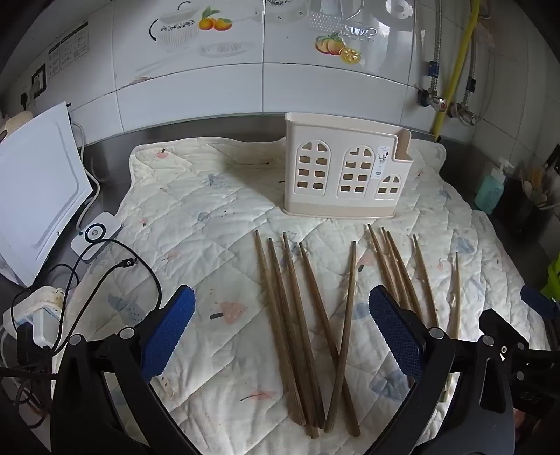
Operator: Is the cream utensil holder at pixel x=344, y=171 less than 0.5 m from the camera?
Robot: Yes
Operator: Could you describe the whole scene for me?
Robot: A pale quilted cover is spread over a work surface, with a group of thin wooden sticks lying on it and a cream plastic basket standing behind them. White tiles decorated with fruit and kitchenware line the wall, with pipes and a yellow hose on the right. Dark gripper fingers reach in from the bottom, and black cables run along the left side.
Operator: Give me the depth of the quilted mat at pixel x=196, y=210. Report lengths in m.
Robot: 0.33 m or so.
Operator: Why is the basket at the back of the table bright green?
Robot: It isn't green; it's cream-coloured.
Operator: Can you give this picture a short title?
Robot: Wooden Sticks on a Quilted Cover
